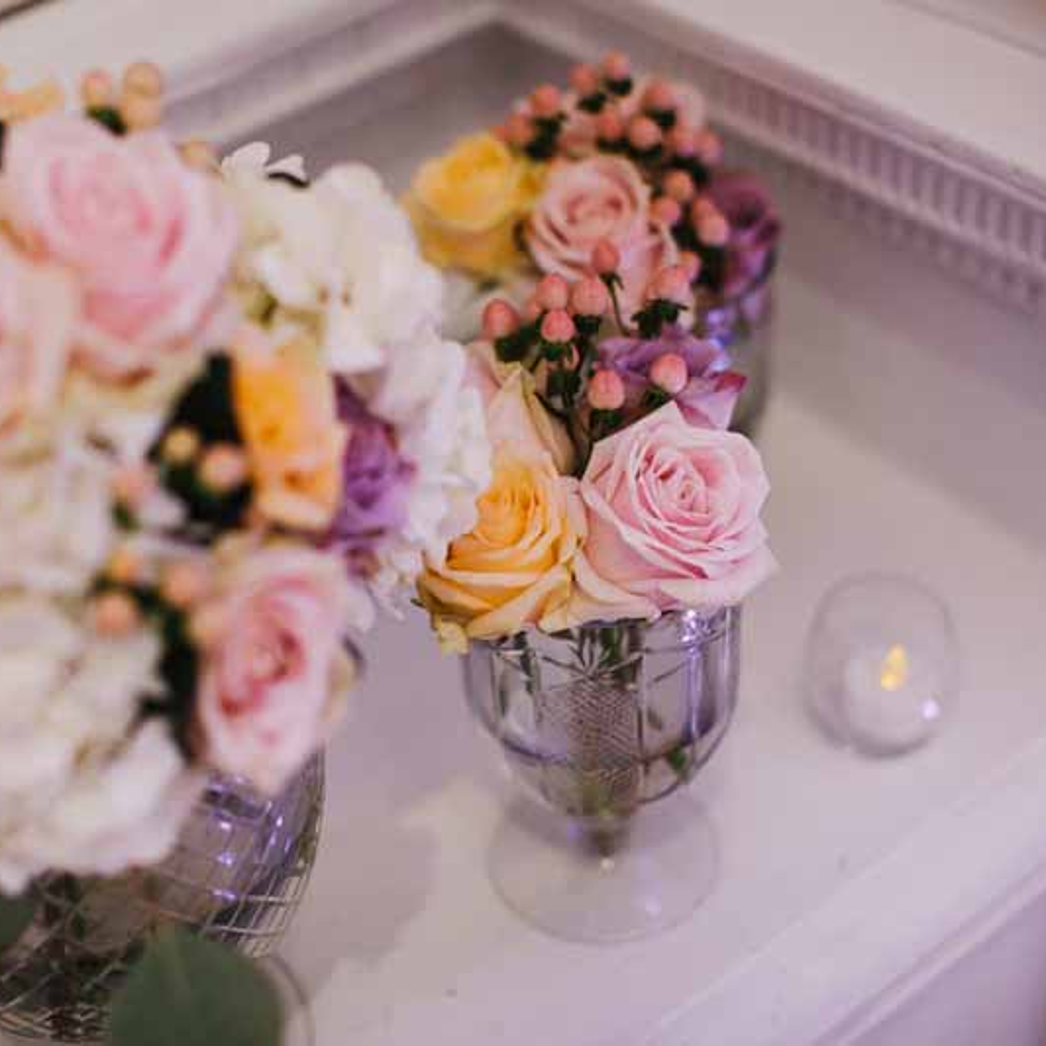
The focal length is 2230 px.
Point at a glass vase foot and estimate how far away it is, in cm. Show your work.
Location: (605, 870)
Edges: (489, 876), (717, 866)
Span in pixels = √((717 − 489)² + (876 − 866)²) = 228 px
Physical span ≈ 7.7 cm
Distance = focal length × physical span / span in pixels = 2230 × 7.7 / 228 = 75.3 cm
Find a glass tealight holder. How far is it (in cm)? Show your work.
Location: (882, 664)
Edges: (880, 575), (882, 756)
Span in pixels = √((882 − 880)² + (756 − 575)²) = 181 px
Physical span ≈ 6.3 cm
Distance = focal length × physical span / span in pixels = 2230 × 6.3 / 181 = 77.6 cm
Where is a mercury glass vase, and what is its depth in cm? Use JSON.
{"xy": [126, 909], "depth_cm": 61.6}
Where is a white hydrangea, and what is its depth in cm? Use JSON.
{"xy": [2, 748], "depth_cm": 51.6}
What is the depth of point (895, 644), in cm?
78.3
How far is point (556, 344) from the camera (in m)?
0.655
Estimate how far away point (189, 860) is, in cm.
61.5
